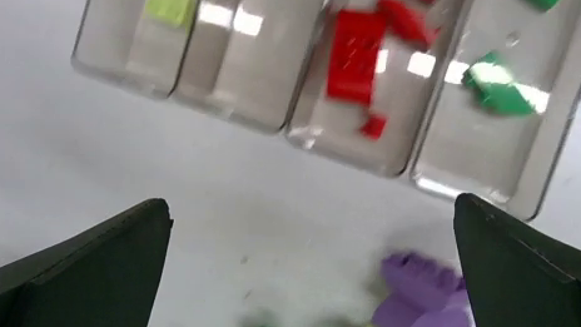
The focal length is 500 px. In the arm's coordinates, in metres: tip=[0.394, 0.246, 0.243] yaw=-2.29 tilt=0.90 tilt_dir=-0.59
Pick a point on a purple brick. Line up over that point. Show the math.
Purple brick: at (426, 296)
Spot straight below the gripper: (370, 172)
Offset right in the picture: about 0.039 m
Offset up in the picture: about -0.075 m
Picture right, in the arm's axes = (cos(yaw), sin(yaw)) = (cos(-2.29), sin(-2.29)) = (-0.659, -0.752)
Picture up, in the arm's axes = (-sin(yaw), cos(yaw)) = (0.752, -0.659)
Move = offset right * picture right + offset up * picture up = 0.039 * (-0.659, -0.752) + (-0.075) * (0.752, -0.659) = (-0.082, 0.020) m
Goal = tip + move = (0.394, 0.246) + (-0.082, 0.020) = (0.312, 0.266) m
Distance to move = sqrt((-0.082)^2 + 0.020^2) = 0.084 m
Already lined up (within 0.02 m)? 0.084 >= 0.02, so no
